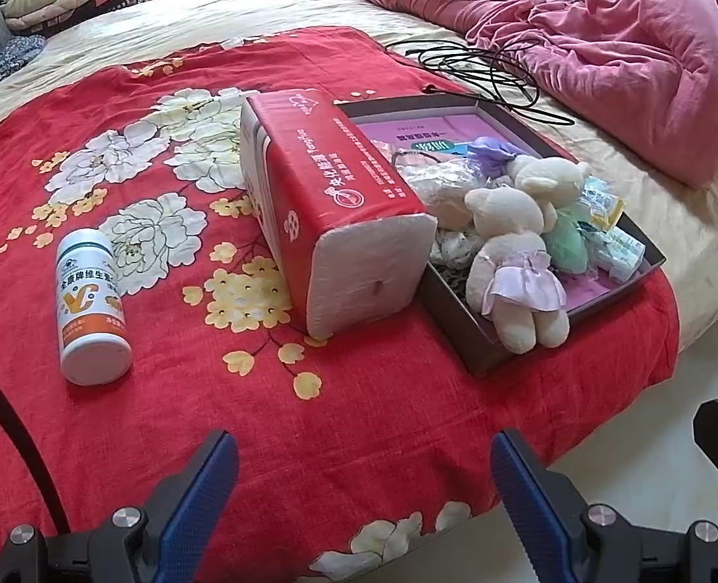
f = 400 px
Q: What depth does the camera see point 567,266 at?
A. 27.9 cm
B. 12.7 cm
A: A
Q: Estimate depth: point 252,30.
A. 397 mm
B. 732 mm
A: B
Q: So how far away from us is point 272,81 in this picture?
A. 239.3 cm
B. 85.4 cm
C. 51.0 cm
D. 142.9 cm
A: C
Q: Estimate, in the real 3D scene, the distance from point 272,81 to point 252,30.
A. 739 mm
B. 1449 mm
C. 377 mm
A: C
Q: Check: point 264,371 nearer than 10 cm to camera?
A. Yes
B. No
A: B
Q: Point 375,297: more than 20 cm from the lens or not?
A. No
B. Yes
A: B
